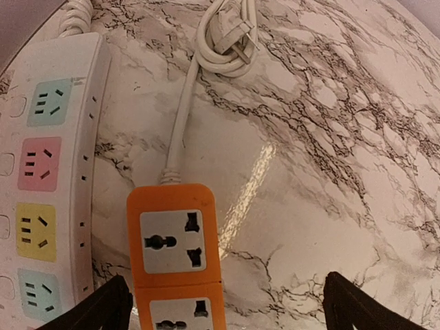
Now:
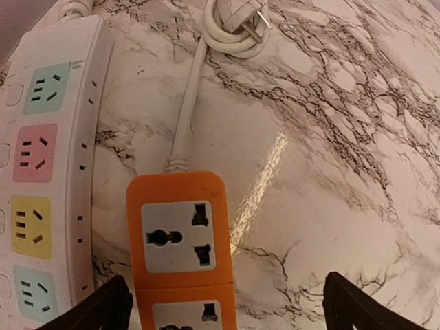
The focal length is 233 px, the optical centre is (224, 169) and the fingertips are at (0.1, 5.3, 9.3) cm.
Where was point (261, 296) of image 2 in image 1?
[247, 296]
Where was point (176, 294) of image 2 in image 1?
[171, 292]
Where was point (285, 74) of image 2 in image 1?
[270, 92]
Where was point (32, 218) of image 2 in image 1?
[37, 224]
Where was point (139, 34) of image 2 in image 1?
[136, 51]
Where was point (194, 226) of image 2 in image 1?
[187, 232]
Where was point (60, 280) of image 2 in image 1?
[64, 281]
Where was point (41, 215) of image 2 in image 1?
[46, 221]
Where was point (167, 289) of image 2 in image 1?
[163, 287]
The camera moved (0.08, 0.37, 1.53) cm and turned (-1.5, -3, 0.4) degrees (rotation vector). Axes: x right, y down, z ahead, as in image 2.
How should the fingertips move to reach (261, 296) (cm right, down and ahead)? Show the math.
Match in image 1: (247, 296)
Lens distortion: too large to triangulate
Estimated depth ≈ 13.1 cm
Right of the camera ≈ 2.4 cm
Down from the camera ≈ 8.0 cm
Offset = (right, down, depth) - fingertips = (2.4, 8.0, 13.1) - (0.1, 5.3, 9.3) = (2.3, 2.7, 3.8) cm
Is that point where the fingertips would close? no
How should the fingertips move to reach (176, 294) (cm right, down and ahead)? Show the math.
Match in image 1: (171, 292)
Lens distortion: too large to triangulate
Estimated depth ≈ 9.7 cm
Right of the camera ≈ -2.2 cm
Down from the camera ≈ 5.8 cm
Offset = (right, down, depth) - fingertips = (-2.2, 5.8, 9.7) - (0.1, 5.3, 9.3) = (-2.3, 0.5, 0.4) cm
Is that point where the fingertips would close? maybe
